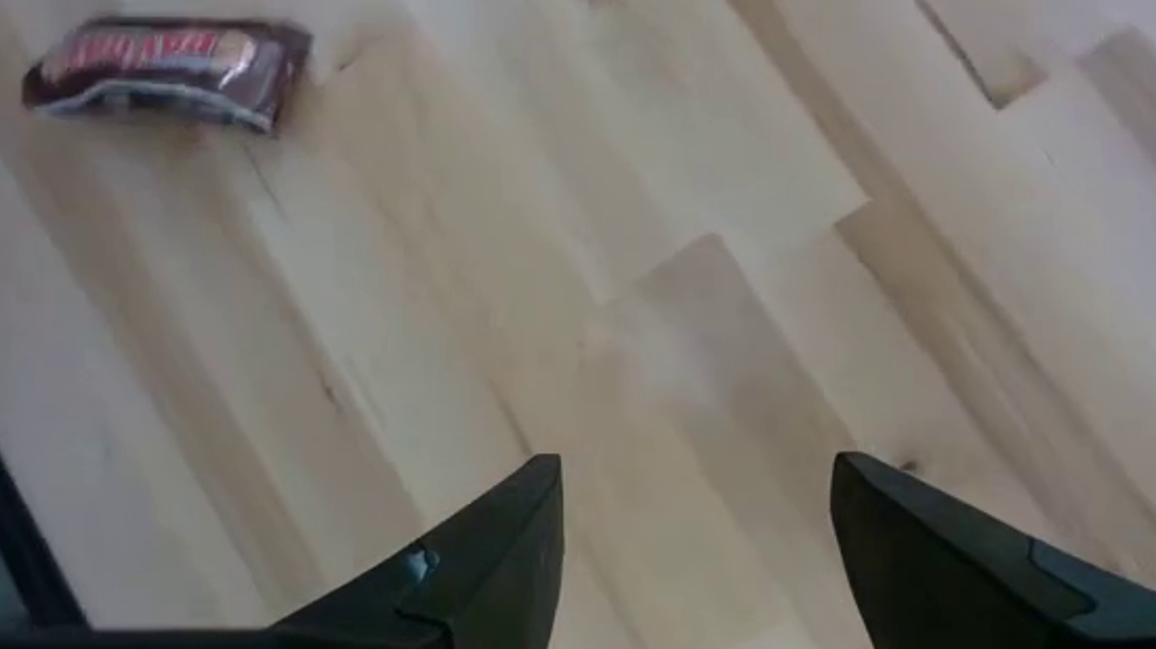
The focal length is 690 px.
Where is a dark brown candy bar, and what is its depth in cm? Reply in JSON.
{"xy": [209, 70], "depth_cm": 22.1}
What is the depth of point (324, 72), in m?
0.24
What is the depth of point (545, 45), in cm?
22.4
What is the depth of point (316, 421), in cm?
24.0
